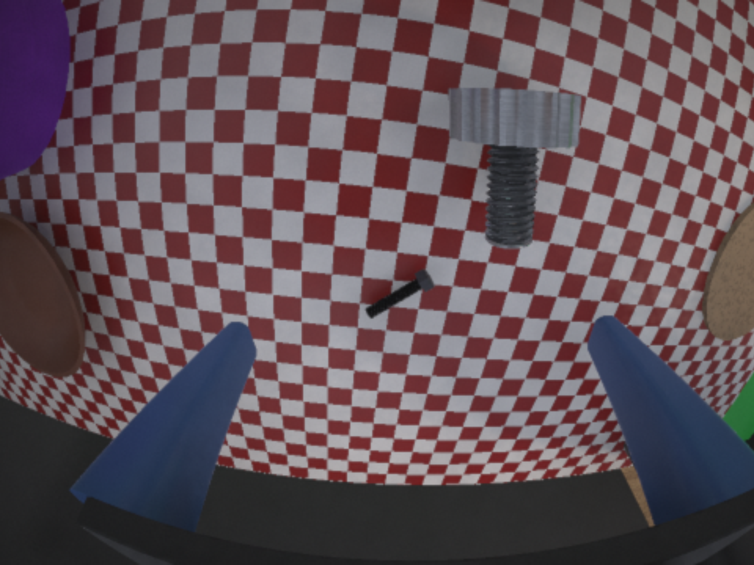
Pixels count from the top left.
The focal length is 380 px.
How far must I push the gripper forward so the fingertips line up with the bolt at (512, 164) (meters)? 0.033 meters
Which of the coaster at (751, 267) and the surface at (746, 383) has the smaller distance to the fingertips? the coaster
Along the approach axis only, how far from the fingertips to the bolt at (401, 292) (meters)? 0.046 meters
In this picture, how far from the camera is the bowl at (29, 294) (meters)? 0.124 meters
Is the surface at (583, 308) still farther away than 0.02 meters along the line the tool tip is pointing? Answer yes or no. yes
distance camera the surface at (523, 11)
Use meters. 0.100 meters
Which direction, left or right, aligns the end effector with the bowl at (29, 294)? left
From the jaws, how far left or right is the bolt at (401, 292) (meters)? left: 0.007 meters
